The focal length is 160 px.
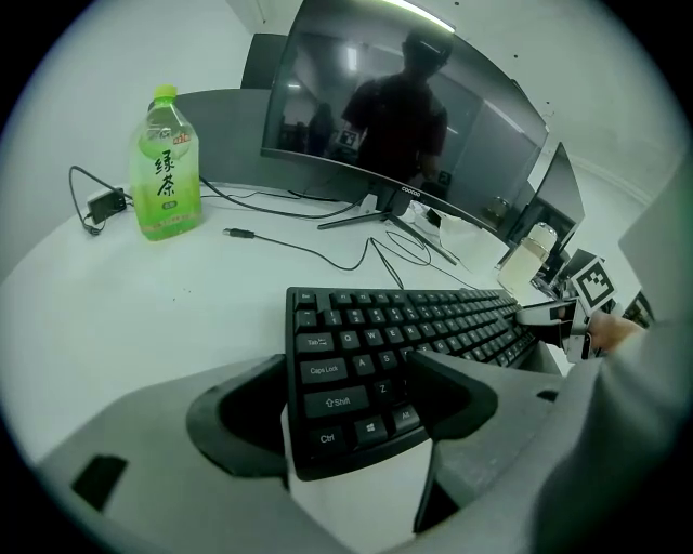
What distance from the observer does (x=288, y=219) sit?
0.950 feet

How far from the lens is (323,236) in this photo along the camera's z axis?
10.77 inches

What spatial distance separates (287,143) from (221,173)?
0.242 metres

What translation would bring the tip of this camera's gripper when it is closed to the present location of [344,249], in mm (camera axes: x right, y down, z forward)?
(-13, -94, 150)

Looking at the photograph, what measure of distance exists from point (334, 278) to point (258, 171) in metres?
0.372

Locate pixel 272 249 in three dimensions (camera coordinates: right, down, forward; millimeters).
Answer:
(-103, -35, 210)

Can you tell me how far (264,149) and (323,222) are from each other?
0.589ft

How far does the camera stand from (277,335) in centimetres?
12.9

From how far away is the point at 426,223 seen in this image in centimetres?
49.3

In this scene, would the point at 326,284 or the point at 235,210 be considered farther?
the point at 235,210

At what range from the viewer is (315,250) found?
0.236 meters

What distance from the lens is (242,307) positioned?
0.135 m

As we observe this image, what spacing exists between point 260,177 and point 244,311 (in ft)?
1.267

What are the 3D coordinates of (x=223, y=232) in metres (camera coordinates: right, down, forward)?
(-0.182, -0.062, 0.201)

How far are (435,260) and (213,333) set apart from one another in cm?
39.1

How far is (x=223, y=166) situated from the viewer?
313 mm

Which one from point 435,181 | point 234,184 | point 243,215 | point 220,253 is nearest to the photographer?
point 220,253

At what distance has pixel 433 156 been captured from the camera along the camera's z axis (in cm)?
25.7

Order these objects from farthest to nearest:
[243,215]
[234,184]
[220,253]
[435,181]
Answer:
[234,184] > [435,181] > [243,215] > [220,253]

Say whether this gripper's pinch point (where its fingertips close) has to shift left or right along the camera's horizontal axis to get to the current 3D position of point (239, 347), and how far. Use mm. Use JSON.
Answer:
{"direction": "left", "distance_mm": 94}

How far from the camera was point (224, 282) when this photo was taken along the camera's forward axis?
0.147 m

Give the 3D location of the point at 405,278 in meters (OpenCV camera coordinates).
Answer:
(0.090, 0.006, 0.250)

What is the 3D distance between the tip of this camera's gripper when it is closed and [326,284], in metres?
0.098

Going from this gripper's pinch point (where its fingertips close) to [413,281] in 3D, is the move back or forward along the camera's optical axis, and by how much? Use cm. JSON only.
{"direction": "forward", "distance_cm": 13.9}

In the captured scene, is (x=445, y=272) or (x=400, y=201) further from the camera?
(x=400, y=201)

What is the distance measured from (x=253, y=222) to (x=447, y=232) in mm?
460

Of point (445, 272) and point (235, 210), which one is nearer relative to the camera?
point (235, 210)
